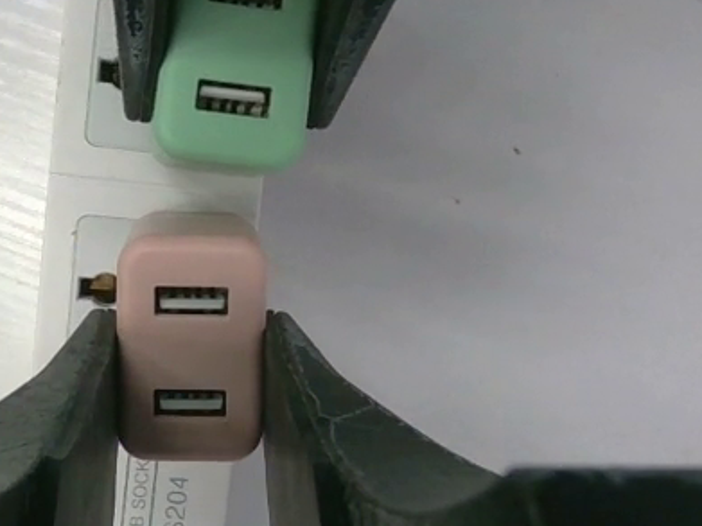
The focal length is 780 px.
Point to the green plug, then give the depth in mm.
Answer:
(236, 47), 125 mm

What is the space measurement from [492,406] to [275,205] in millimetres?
84

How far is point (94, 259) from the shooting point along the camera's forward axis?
170 millimetres

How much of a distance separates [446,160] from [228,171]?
9.5 cm

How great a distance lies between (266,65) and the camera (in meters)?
0.127

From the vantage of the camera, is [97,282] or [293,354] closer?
[293,354]

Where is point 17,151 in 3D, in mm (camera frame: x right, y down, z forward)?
(-88, -30, 194)

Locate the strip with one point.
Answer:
[106, 110]

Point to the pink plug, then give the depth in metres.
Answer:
(193, 361), 0.131 metres

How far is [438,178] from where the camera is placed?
0.216m

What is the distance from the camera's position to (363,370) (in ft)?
0.727

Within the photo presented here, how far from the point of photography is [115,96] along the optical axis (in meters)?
0.167

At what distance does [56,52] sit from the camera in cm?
19.2

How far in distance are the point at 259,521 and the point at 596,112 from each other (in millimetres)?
146

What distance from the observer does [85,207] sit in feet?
0.556

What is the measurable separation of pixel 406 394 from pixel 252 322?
0.330 ft

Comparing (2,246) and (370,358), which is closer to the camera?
(2,246)

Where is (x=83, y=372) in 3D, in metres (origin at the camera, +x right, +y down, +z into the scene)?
(-0.037, 0.015, 0.104)

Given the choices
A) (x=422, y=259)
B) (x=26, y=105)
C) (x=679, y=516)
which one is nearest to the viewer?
(x=679, y=516)

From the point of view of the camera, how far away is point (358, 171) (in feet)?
0.696
